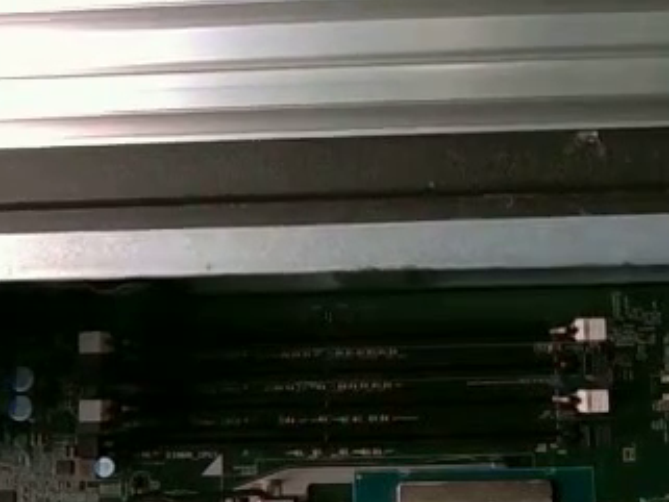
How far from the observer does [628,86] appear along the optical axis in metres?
0.285

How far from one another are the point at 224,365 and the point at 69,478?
6.0 cm

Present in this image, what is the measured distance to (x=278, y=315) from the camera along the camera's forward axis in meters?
0.263

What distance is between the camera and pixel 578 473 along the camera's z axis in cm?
15.2

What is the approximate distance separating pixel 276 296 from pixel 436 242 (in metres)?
0.157

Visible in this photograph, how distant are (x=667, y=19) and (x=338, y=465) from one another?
19.3 centimetres

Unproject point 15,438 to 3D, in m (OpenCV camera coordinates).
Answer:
(-0.100, 0.059, 0.270)

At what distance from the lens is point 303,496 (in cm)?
25.4

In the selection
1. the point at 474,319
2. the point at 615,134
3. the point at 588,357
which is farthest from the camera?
the point at 474,319

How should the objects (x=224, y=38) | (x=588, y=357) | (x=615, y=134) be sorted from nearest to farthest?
(x=615, y=134), (x=588, y=357), (x=224, y=38)

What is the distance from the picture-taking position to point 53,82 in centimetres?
31.2

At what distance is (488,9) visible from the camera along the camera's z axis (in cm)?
29.4

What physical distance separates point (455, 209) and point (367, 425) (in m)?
0.155

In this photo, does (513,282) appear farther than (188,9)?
No

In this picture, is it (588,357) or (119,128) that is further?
(119,128)

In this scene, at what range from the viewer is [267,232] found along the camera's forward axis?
0.114 m

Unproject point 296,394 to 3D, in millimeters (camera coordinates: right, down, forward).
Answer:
(-11, 45, 258)

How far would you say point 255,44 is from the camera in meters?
0.304

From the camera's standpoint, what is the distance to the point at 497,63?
29.2cm

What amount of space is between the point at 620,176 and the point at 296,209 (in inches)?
1.73

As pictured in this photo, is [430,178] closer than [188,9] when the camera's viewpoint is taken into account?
Yes

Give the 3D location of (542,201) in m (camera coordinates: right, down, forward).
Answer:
(0.028, -0.007, 0.110)

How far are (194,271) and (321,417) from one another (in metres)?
0.150
